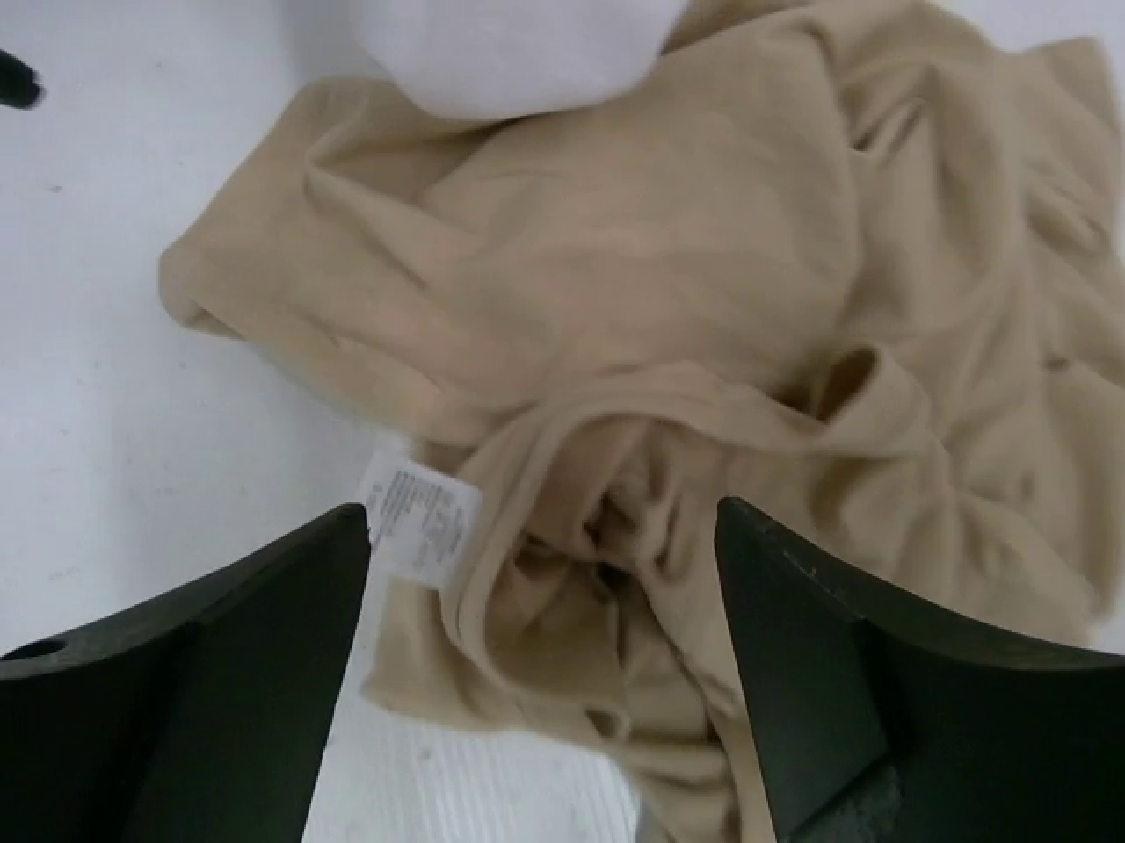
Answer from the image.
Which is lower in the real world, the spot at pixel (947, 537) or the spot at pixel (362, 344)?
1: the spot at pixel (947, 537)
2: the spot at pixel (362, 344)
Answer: 2: the spot at pixel (362, 344)
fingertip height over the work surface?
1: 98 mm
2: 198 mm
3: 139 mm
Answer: 1: 98 mm
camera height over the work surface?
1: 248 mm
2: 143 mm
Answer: 1: 248 mm
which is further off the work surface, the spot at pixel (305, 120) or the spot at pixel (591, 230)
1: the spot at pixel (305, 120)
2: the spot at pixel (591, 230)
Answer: 2: the spot at pixel (591, 230)
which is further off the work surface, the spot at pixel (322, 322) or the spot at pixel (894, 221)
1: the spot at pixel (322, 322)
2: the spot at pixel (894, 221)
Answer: 2: the spot at pixel (894, 221)
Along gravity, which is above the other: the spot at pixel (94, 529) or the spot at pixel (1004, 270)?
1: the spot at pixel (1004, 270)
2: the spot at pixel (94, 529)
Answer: 1: the spot at pixel (1004, 270)
